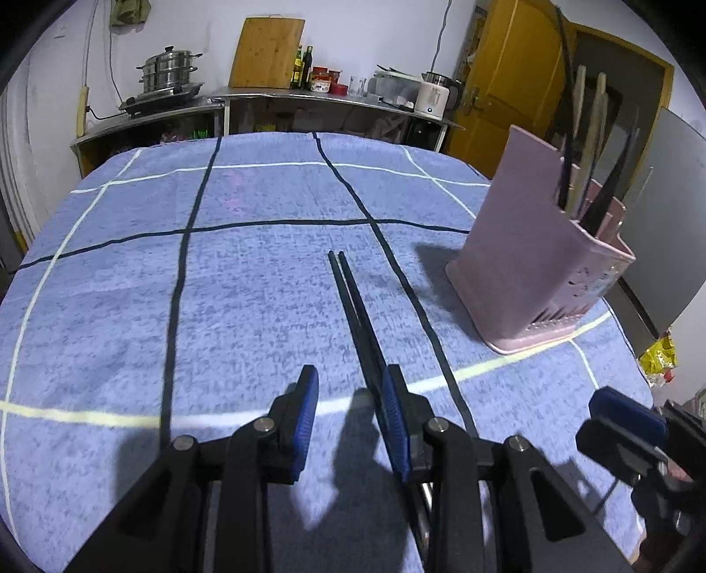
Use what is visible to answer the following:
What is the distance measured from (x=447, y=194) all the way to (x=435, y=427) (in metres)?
0.360

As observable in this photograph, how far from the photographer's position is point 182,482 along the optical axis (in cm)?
4.8

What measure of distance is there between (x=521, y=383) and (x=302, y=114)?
1482mm

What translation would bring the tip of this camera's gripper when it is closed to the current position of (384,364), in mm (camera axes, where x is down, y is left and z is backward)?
(1, -21, -23)

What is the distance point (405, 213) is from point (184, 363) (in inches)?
9.71

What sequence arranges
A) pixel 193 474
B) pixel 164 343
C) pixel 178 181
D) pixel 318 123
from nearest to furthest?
pixel 193 474 < pixel 164 343 < pixel 178 181 < pixel 318 123

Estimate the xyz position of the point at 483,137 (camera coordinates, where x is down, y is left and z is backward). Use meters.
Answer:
(-0.958, -0.779, -1.222)

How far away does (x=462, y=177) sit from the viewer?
43.0 centimetres

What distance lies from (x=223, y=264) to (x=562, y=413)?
279 millimetres

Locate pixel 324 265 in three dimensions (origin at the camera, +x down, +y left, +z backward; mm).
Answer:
(-28, 18, -199)

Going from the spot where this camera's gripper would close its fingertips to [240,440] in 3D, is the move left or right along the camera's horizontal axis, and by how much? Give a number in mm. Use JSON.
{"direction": "left", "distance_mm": 32}

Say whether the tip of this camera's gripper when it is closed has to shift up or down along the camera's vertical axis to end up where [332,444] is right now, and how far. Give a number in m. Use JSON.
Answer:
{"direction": "down", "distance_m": 0.034}

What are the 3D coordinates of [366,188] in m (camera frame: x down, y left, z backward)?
(-0.134, -0.021, -0.298)

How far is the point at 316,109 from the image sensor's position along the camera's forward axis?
1155mm

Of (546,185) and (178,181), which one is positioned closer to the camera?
(546,185)

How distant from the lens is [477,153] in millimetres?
1307

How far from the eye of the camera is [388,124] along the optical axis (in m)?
1.267

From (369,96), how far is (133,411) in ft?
5.290

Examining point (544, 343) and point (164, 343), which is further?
point (544, 343)

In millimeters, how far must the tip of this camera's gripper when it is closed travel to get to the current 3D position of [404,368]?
41

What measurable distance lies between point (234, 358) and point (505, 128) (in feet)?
5.964

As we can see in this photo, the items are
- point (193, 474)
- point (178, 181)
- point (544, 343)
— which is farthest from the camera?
point (178, 181)

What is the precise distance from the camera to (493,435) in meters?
0.131

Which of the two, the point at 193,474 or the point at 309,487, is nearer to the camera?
the point at 193,474

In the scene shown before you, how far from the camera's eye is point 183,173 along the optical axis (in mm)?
267

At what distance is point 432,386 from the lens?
0.488ft

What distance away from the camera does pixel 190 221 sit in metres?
0.204
